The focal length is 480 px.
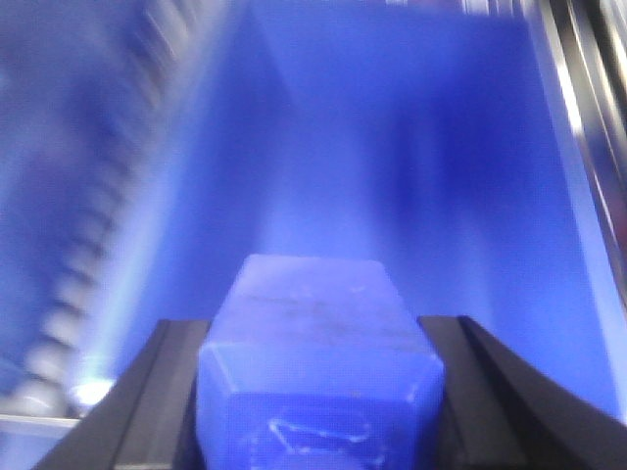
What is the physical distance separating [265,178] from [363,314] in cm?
48.1

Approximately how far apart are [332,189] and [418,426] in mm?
492

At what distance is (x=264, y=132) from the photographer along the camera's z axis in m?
0.601

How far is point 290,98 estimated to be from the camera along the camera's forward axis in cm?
62.8

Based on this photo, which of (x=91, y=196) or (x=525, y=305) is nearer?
(x=525, y=305)

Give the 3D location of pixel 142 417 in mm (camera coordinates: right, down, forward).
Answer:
(-26, 31, 75)

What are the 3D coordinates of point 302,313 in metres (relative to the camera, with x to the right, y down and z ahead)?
(-0.002, 0.019, 0.093)

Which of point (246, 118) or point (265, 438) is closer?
point (265, 438)

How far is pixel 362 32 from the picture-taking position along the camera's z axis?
0.557 meters

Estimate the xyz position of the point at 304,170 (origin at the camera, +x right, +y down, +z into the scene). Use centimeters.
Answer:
(-1.1, -5.7, 58.1)

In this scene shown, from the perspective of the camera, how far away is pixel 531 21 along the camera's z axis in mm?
574

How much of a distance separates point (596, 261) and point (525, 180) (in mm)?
132

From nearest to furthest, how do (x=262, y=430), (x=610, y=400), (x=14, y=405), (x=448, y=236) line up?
(x=262, y=430), (x=610, y=400), (x=14, y=405), (x=448, y=236)

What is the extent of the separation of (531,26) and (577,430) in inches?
23.25

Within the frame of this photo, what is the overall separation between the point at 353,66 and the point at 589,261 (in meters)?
0.358

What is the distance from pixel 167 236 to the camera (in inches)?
14.29

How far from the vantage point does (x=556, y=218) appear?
401 mm

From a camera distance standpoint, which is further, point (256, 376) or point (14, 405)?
point (14, 405)

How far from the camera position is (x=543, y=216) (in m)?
0.427

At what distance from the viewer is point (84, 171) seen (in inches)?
20.20

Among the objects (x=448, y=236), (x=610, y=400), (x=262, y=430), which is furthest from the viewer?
(x=448, y=236)

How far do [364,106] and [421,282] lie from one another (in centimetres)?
25.3

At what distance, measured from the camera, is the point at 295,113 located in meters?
0.627
